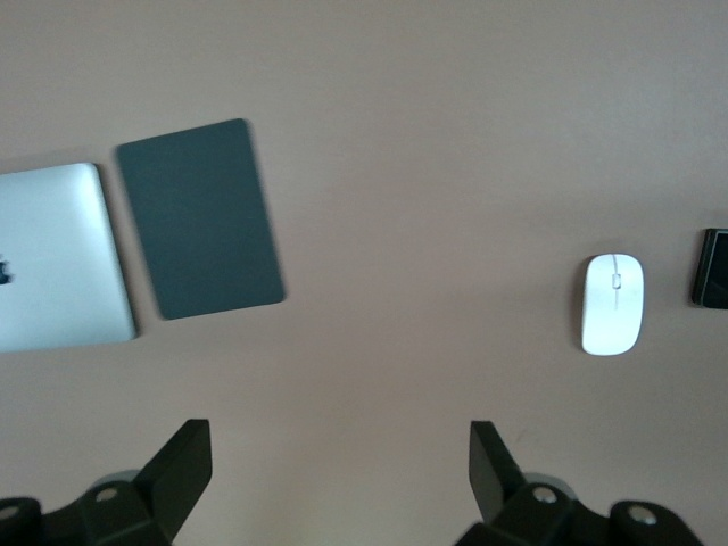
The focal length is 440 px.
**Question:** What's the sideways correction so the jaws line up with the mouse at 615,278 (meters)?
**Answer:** right: 0.266

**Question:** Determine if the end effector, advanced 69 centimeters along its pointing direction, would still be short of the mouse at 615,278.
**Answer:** Nope.

